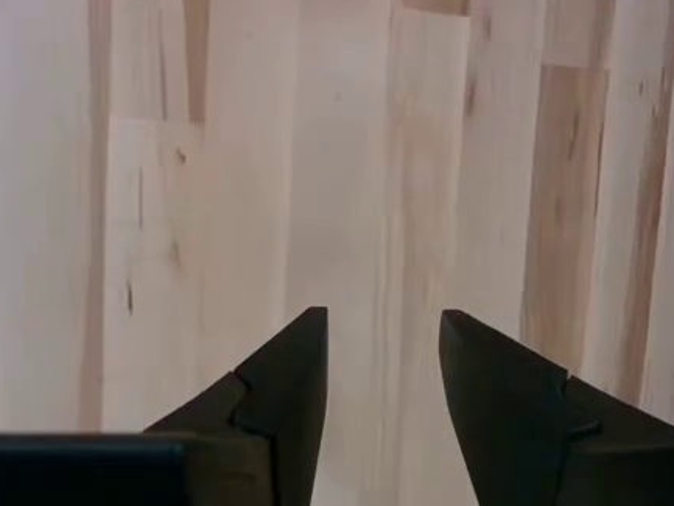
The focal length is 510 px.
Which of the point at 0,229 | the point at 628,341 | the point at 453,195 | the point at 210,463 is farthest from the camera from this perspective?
the point at 628,341

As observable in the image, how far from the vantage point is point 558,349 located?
0.970ft

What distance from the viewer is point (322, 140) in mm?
260

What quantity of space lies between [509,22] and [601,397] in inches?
10.25

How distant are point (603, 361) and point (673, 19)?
20.8 centimetres

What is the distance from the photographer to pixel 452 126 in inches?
10.72

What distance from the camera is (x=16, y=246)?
238 mm

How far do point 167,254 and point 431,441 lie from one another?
17.8cm

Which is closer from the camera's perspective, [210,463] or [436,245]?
[210,463]

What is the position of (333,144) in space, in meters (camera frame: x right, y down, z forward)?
(-0.001, -0.056, 0.261)

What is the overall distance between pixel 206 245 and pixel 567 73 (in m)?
0.221

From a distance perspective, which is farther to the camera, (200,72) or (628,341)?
(628,341)

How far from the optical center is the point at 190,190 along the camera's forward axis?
9.86 inches

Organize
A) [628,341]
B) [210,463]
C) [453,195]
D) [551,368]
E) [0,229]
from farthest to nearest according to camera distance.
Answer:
[628,341] > [453,195] > [0,229] > [551,368] > [210,463]

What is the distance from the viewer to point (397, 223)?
271 millimetres

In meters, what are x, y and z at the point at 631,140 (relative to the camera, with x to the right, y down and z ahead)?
(0.174, -0.066, 0.293)

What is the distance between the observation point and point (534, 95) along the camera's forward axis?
27.9cm

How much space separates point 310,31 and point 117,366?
0.194m

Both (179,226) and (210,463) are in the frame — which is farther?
(179,226)

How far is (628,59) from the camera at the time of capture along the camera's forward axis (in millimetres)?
288

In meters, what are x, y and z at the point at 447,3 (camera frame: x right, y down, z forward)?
(0.059, -0.133, 0.266)

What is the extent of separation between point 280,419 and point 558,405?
0.036m

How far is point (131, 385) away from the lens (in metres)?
0.253
